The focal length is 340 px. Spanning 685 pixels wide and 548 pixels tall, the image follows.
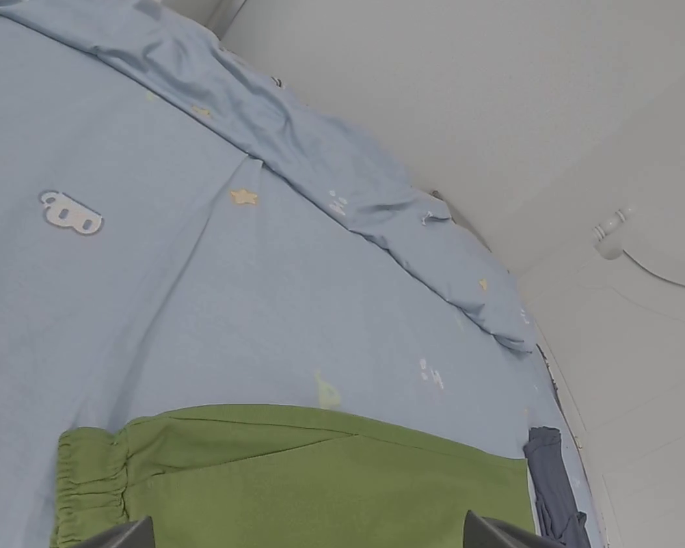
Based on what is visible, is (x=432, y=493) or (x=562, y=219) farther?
(x=562, y=219)

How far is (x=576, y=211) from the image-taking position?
132.8cm

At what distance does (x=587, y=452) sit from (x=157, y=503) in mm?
1082

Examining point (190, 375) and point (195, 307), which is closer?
point (190, 375)

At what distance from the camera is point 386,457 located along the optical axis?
0.227 m

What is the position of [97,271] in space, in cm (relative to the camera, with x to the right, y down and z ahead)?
(-15.3, -0.9, 18.4)

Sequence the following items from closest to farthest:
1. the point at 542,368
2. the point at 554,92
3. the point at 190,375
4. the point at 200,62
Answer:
1. the point at 190,375
2. the point at 200,62
3. the point at 542,368
4. the point at 554,92

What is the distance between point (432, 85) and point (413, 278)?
1137mm

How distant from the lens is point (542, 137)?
1461 mm

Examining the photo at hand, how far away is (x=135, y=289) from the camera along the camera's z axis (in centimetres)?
19.5

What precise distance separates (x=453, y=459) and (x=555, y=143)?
170.1 cm

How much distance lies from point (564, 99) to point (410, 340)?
1.595 meters

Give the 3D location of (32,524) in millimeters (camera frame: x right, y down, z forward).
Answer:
(-123, 92, 75)

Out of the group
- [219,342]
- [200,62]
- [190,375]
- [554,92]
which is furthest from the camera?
[554,92]

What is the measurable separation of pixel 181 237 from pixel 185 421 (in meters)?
0.165

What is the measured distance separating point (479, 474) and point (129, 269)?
37.8 centimetres

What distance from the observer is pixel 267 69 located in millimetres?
1294

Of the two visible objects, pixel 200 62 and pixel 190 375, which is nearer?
pixel 190 375

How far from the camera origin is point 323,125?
604 mm

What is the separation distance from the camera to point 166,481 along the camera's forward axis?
0.384ft

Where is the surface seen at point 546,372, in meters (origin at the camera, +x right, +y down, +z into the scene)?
(0.623, 0.268, 0.913)

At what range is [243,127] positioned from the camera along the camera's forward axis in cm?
46.1

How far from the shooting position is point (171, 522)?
106mm
